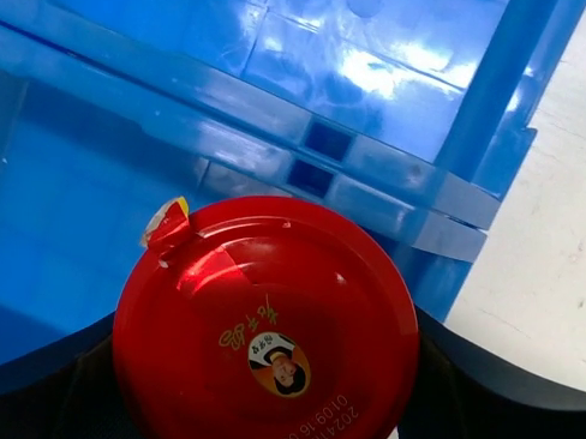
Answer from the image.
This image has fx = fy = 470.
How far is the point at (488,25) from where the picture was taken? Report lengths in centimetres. 21.9 centimeters
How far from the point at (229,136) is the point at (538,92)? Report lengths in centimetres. 11.8 centimeters
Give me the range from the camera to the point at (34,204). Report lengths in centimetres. 24.8 centimeters
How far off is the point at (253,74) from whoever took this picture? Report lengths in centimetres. 23.3 centimeters
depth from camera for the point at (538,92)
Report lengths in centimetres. 17.3 centimeters
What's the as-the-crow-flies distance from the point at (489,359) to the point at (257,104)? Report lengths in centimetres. 8.3 centimeters
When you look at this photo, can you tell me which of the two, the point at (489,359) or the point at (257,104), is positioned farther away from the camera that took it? the point at (257,104)
